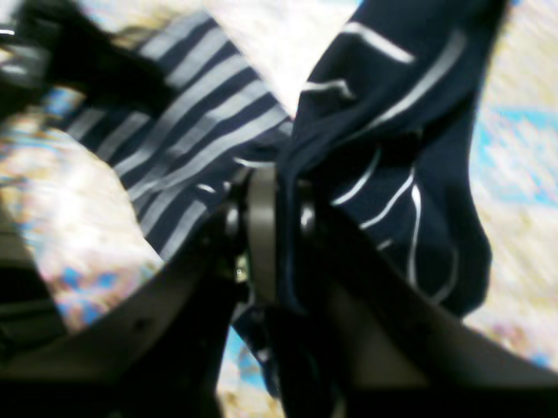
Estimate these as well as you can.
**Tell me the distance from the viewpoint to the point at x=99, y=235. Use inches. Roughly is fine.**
11 inches

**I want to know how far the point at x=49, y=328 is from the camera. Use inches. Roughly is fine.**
12 inches

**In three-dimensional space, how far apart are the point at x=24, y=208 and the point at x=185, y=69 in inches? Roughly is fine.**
8 inches

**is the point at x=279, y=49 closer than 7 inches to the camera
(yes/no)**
no

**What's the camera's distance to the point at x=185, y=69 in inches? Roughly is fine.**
12 inches

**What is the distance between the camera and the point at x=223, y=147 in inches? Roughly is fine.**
11 inches

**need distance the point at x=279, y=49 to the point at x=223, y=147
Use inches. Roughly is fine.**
4 inches

